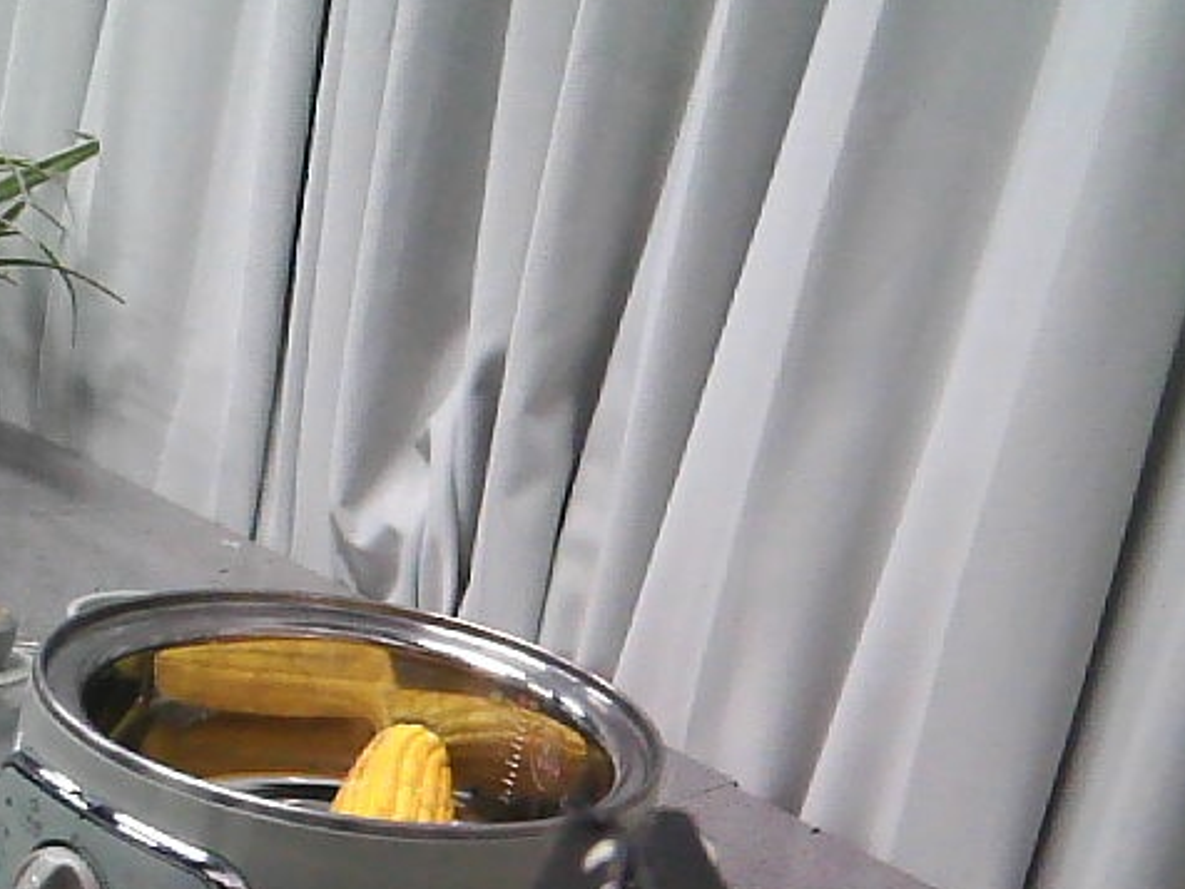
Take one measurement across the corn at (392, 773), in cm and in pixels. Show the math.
Actual size: about 4.3 cm
Opposite edges: (349, 773), (449, 773)
Apparent size = 449 - 349 = 100 px
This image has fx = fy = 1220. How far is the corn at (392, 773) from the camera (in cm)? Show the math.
Depth = focal length * actual size / apparent size = 1220 * 4.3 / 100 = 52.5 cm
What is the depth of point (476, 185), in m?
1.05
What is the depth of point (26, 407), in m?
1.43
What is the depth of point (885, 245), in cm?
79.0
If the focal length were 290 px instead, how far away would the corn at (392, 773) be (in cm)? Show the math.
Depth = focal length * actual size / apparent size = 290 * 4.3 / 100 = 12.5 cm
